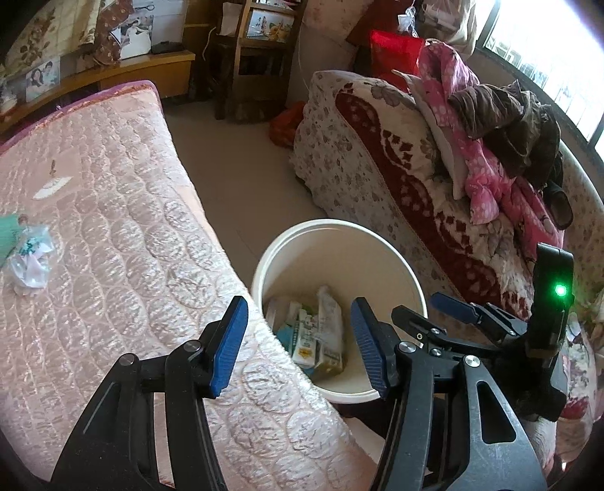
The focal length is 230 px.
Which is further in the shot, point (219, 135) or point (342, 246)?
point (219, 135)

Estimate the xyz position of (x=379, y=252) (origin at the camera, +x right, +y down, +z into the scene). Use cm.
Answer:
(13.5, 0.9, 37.4)

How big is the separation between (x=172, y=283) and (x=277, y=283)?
11.19 inches

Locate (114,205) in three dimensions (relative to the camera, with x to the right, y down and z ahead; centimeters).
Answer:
(-18.3, -4.1, 17.6)

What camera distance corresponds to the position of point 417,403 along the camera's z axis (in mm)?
46

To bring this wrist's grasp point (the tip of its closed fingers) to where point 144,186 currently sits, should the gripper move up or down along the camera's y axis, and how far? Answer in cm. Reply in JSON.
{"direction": "up", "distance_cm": 9.8}

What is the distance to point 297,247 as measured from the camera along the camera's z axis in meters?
0.353

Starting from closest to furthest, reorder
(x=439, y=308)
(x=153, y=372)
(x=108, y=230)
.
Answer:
(x=153, y=372), (x=108, y=230), (x=439, y=308)

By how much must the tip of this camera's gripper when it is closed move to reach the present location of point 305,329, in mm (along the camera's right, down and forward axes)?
(13, 128, 308)

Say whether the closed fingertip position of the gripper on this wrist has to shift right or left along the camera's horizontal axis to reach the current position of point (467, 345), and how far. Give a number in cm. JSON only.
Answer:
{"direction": "right", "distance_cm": 11.9}

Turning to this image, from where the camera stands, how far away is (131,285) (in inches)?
5.61

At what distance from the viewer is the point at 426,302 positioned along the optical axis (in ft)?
1.801

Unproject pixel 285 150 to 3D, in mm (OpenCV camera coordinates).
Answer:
(-67, -482, 1095)

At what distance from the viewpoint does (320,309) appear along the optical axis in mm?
464

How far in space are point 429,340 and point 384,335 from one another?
0.290 ft

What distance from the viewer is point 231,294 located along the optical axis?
0.165 metres

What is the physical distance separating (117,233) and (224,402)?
165 millimetres

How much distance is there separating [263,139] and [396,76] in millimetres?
739

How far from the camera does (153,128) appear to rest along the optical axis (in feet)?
0.871

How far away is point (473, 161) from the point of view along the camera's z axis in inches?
15.23

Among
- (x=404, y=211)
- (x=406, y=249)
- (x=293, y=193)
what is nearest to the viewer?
(x=404, y=211)

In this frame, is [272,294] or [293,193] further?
[293,193]

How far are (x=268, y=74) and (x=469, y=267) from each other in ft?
4.529

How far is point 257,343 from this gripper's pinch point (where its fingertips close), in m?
0.046

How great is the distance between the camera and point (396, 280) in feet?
1.207

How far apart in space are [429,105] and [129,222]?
25.99 inches

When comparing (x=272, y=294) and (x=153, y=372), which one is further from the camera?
(x=272, y=294)
